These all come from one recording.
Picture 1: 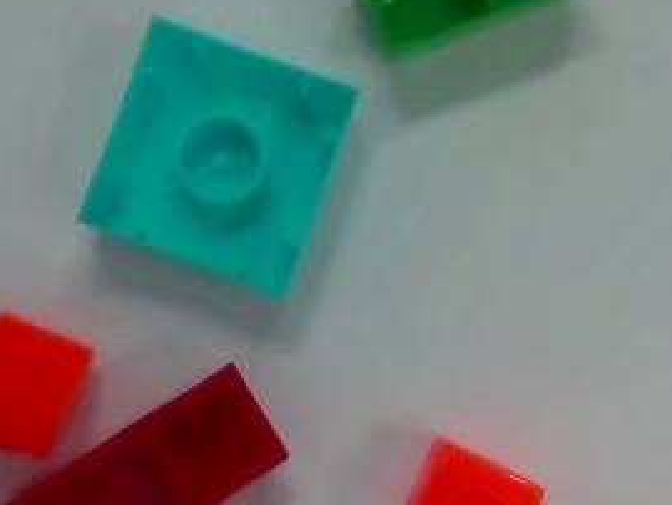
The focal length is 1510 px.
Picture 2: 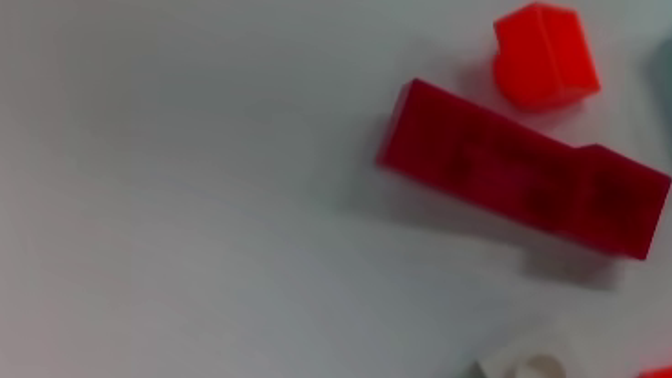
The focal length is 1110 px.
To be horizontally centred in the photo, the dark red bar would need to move left.
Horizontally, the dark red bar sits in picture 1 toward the left.
